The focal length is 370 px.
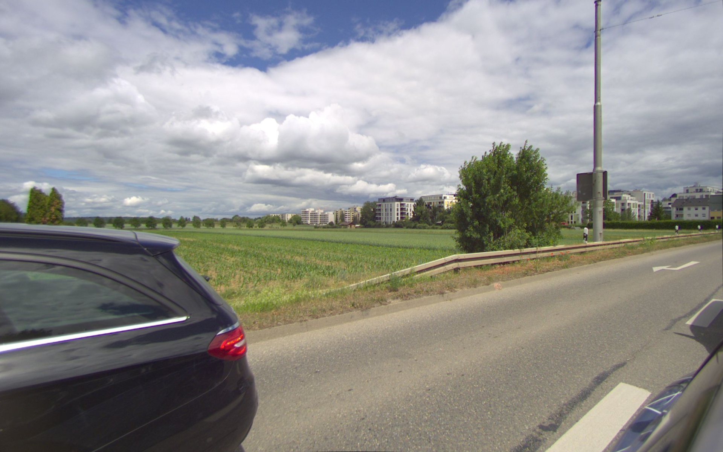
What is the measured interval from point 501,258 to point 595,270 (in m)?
3.34

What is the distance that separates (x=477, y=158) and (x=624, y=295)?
5.67 meters

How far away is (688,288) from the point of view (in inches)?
326

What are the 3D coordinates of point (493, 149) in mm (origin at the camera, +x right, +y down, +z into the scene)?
(3915, -1989, 10662)

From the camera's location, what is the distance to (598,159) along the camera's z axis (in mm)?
16106

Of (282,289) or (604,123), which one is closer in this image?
(282,289)

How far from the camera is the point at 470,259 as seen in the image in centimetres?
921

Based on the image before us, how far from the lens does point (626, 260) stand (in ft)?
45.3

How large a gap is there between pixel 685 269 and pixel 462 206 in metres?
7.30

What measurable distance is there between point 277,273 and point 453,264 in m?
12.8

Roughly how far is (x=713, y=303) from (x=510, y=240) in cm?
452

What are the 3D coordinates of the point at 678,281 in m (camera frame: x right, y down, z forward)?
(8.06, 1.43, 9.36)

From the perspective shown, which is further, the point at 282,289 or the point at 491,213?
the point at 282,289

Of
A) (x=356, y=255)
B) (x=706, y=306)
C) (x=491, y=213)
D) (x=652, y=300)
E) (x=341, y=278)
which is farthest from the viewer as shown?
(x=356, y=255)

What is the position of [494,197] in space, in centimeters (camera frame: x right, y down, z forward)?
(374, -63, 1013)

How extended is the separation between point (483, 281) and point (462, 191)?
3685mm

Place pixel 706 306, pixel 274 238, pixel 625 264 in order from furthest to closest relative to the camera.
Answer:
1. pixel 274 238
2. pixel 625 264
3. pixel 706 306

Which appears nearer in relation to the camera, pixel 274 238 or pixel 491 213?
pixel 491 213

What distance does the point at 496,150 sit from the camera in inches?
418

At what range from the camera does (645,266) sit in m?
12.1

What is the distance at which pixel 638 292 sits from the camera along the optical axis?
793cm

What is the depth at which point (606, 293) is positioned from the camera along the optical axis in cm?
768

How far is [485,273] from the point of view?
879 centimetres
